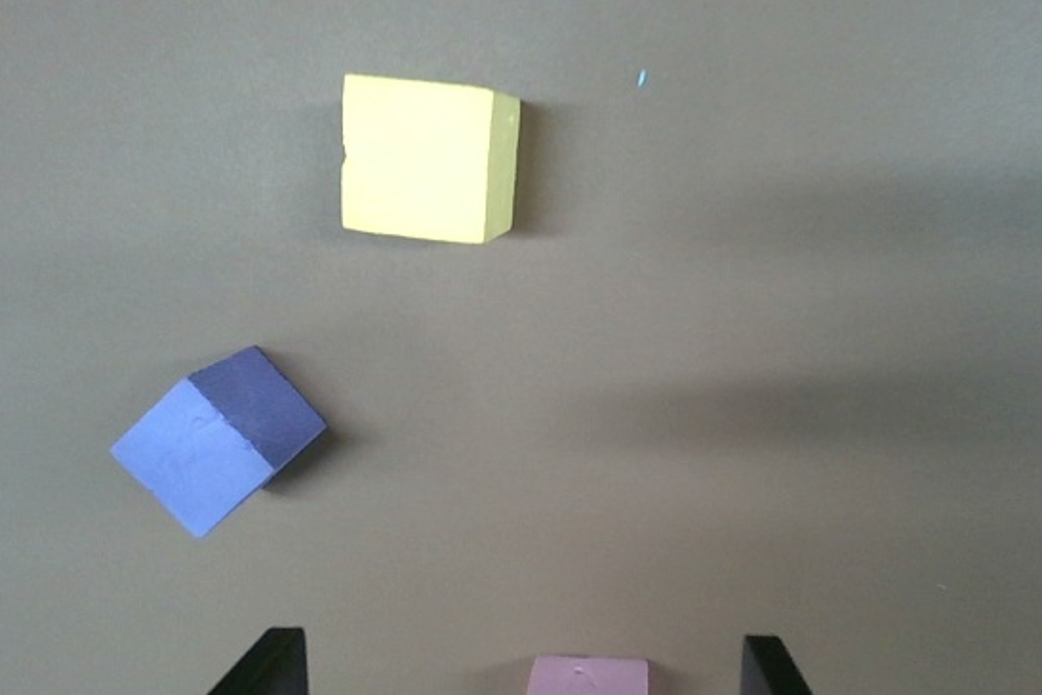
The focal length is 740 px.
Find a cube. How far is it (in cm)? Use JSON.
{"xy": [427, 170], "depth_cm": 28.9}
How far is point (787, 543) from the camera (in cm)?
38.9
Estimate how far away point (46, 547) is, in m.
0.437
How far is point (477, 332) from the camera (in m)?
0.372
